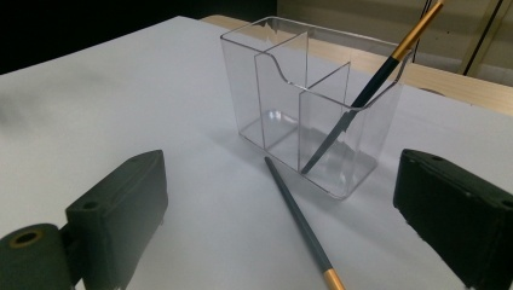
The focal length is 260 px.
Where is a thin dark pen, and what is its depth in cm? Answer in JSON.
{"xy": [332, 278], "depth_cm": 15.3}
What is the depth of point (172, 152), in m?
0.261
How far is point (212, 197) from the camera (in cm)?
21.5
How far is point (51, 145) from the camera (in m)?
0.290
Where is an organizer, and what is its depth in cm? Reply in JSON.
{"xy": [297, 88], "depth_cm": 16.9}
